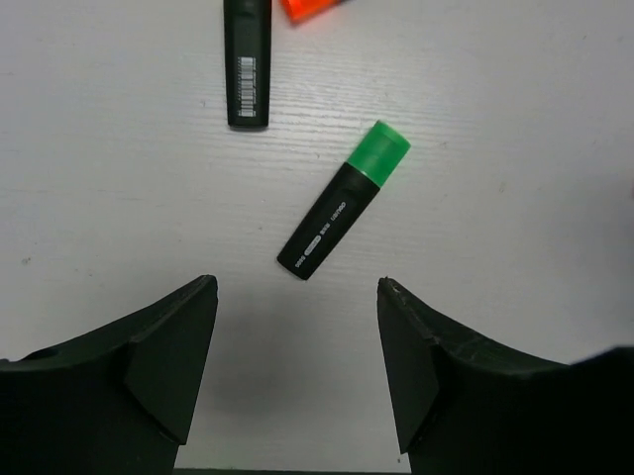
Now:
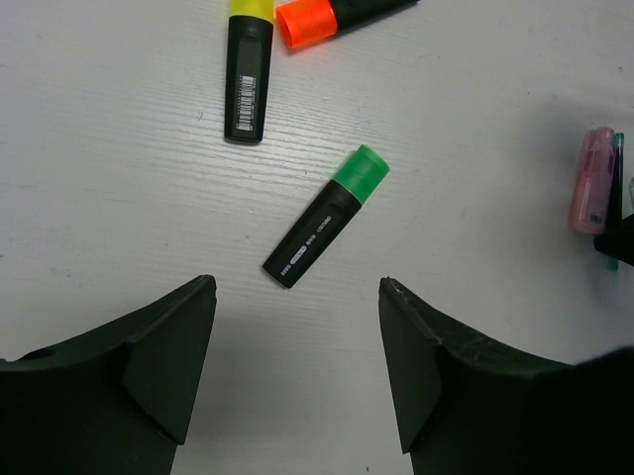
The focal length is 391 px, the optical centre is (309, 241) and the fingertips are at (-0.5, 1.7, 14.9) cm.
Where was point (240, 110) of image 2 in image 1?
[241, 95]
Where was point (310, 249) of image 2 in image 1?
[325, 239]
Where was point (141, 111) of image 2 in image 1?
[143, 105]
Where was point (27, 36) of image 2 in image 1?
[27, 39]
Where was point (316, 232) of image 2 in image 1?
[330, 220]
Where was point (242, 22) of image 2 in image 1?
out of view
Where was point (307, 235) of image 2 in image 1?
[321, 223]
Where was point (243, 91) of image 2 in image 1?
[243, 74]
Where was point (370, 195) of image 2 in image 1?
[390, 176]
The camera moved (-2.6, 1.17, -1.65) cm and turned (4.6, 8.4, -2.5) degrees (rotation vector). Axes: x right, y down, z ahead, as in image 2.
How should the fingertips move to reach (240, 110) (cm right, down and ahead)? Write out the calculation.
In image 1: (241, 95)
Lens distortion: small
Corrected for the turn = (241, 95) rotated by (-4.6, -8.4, 2.5) degrees = (189, 121)
Parallax in x = 189 − 240 = -51 px
Pixels from centre = 189 − 309 = -120 px
Depth = (focal length × move right − pixels from centre × move ahead) / parallax = (391 × (-2.6) − (-120) × (-1.65)) / (-51) = (-1016.6 − 198) / (-51) = -1214.6 / (-51) = 23.8 cm
Right of the camera = (x − centre x) × depth / focal length = (240 − 309) × 23.8 / 391 = -4.2 cm
Down from the camera = (y − centre y) × depth / focal length = (110 − 241) × 23.8 / 391 = -8.0 cm
Offset = (right, down, depth) − fingertips = (-4.2, -8.0, 23.8) − (-0.5, 1.7, 14.9) = (-3.7, -9.7, 8.9) cm
Would the fingertips close on that exact spot? no
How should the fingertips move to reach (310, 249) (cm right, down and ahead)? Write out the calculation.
In image 1: (325, 239)
Lens distortion: small
Corrected for the turn = (325, 239) rotated by (-4.6, -8.4, 2.5) degrees = (267, 270)
Parallax in x = 267 − 310 = -43 px
Pixels from centre = 267 − 309 = -42 px
Depth = (focal length × move right − pixels from centre × move ahead) / parallax = (391 × (-2.6) − (-42) × (-1.65)) / (-43) = (-1016.6 − 69.3) / (-43) = -1085.9 / (-43) = 25.3 cm
Right of the camera = (x − centre x) × depth / focal length = (310 − 309) × 25.3 / 391 = 0.1 cm
Down from the camera = (y − centre y) × depth / focal length = (249 − 241) × 25.3 / 391 = 0.5 cm
Offset = (right, down, depth) − fingertips = (0.1, 0.5, 25.3) − (-0.5, 1.7, 14.9) = (0.6, -1.2, 10.4) cm
Would the fingertips close on that exact spot? no
